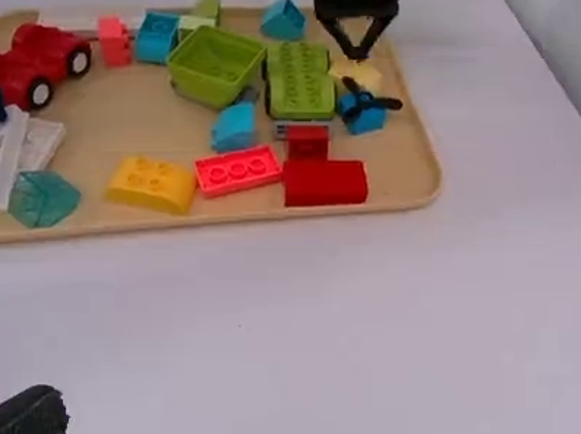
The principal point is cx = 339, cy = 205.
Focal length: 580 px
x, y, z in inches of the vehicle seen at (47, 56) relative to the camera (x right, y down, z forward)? [-9.7, -5.0, 18.9]
